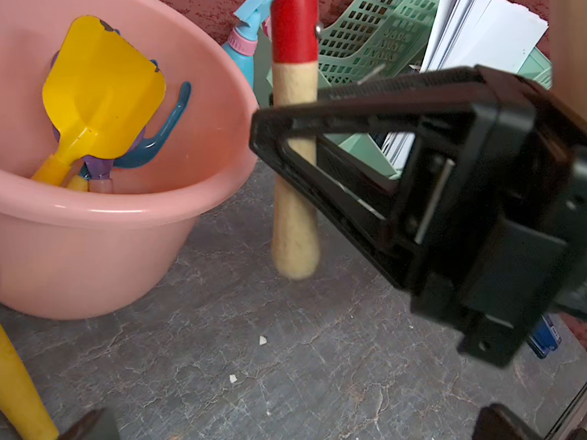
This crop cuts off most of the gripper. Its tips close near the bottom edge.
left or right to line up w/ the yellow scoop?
Left.
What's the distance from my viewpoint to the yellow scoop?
0.277 metres.
